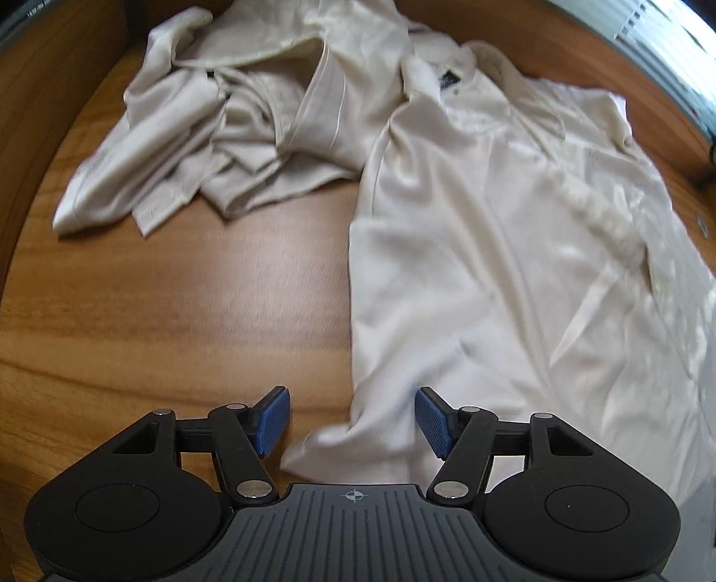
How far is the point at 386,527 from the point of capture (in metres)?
0.048

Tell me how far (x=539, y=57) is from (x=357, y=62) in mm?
332

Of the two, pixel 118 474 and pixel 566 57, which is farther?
pixel 566 57

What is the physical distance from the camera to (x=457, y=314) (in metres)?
0.191

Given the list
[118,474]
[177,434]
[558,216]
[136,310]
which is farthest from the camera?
[558,216]

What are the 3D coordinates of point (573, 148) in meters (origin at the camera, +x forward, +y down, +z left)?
(0.301, -0.187, -0.260)

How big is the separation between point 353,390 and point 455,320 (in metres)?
0.071

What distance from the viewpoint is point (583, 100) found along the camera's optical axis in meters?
0.331

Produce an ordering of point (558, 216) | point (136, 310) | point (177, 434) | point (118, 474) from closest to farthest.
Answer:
point (118, 474)
point (177, 434)
point (136, 310)
point (558, 216)

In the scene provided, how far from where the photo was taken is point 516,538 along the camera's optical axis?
0.042m

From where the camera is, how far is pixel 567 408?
201 millimetres

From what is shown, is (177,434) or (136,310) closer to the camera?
(177,434)

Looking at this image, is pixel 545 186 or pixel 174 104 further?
pixel 545 186

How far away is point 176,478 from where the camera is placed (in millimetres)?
57

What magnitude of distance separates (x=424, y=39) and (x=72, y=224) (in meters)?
0.370

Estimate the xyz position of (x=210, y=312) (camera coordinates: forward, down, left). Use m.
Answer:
(0.167, 0.003, 0.074)

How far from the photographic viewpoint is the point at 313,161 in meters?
0.207

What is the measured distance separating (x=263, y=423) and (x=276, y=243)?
0.375 ft

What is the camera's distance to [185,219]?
181 millimetres

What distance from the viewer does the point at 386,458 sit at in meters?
0.160

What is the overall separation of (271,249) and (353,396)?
9.3 centimetres

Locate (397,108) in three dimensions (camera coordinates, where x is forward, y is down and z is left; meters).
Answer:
(0.220, -0.150, -0.034)

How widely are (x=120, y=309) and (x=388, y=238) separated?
0.527ft
